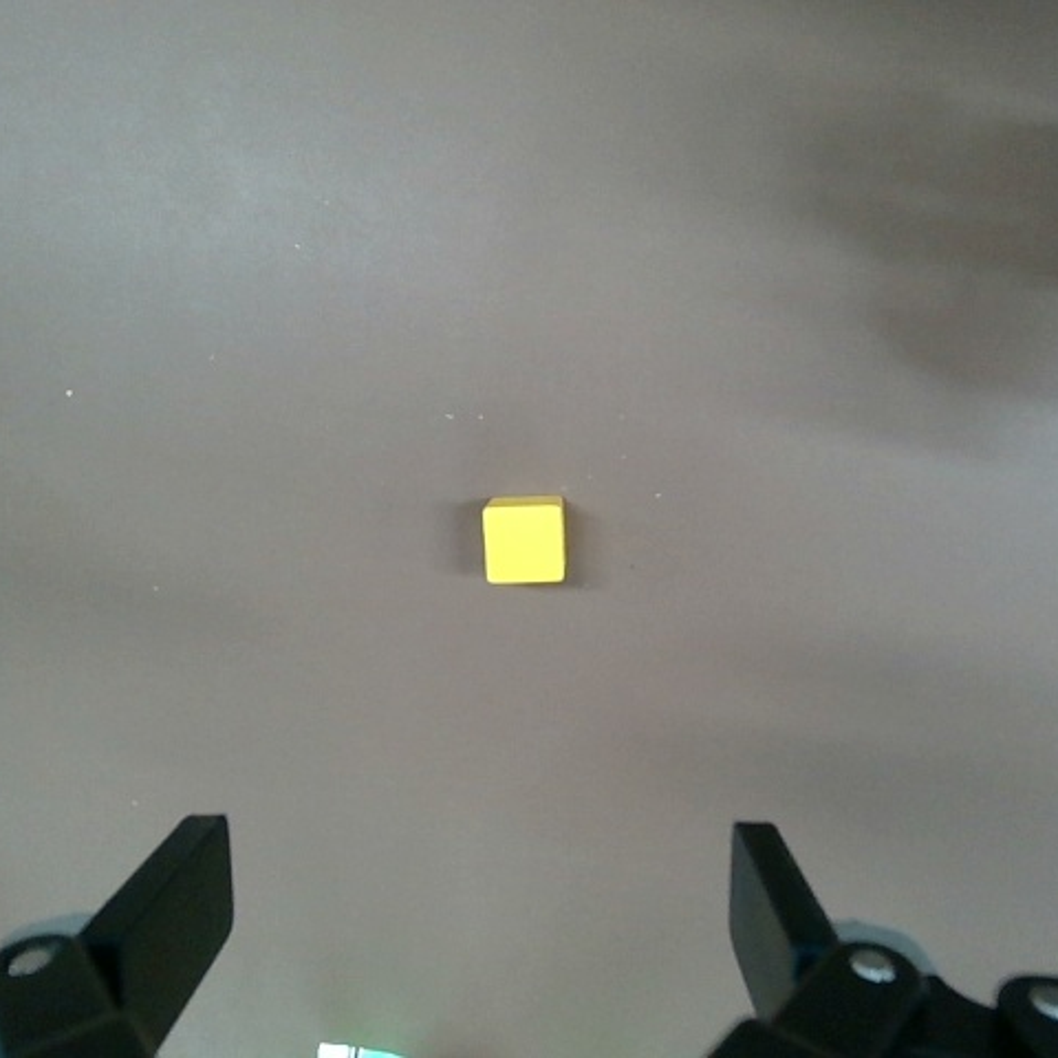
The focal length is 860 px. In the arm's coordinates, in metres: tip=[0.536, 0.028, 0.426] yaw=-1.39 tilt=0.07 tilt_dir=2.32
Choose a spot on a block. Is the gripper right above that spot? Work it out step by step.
Block: at (521, 541)
Going straight down, the gripper lands at: (556, 535)
Error right in the image ≈ -0.022 m
Error up in the image ≈ -0.003 m
Image right, in the arm's axes = (cos(yaw), sin(yaw)) = (cos(-1.39), sin(-1.39)) = (0.180, -0.984)
Image up, in the arm's axes = (-sin(yaw), cos(yaw)) = (0.984, 0.180)
Move = error right × image right + error up × image up = -0.022 × (0.180, -0.984) + (-0.003) × (0.984, 0.180) = (-0.007, 0.021) m
Target = tip + move = (0.536, 0.028) + (-0.007, 0.021) = (0.529, 0.049) m
Length of the move = √((-0.007)² + 0.021²) = 0.022 m
Lined up (within 0.02 m)? 0.022 ≥ 0.02, so no
